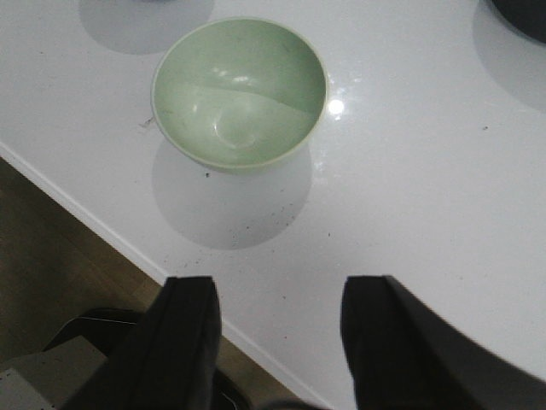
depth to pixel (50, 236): 117.0 cm
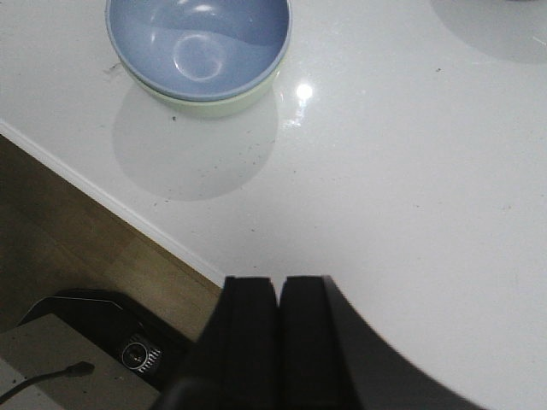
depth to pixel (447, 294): 32.6 cm
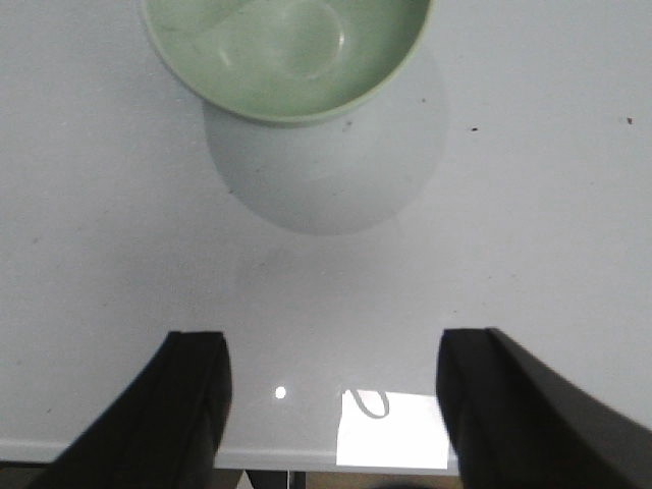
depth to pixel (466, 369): 9.7 cm
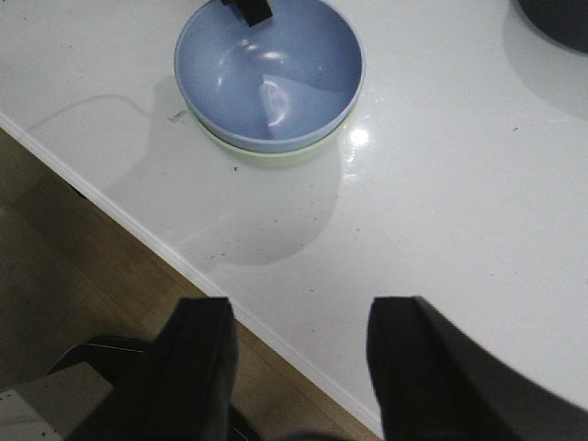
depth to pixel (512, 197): 37.2 cm
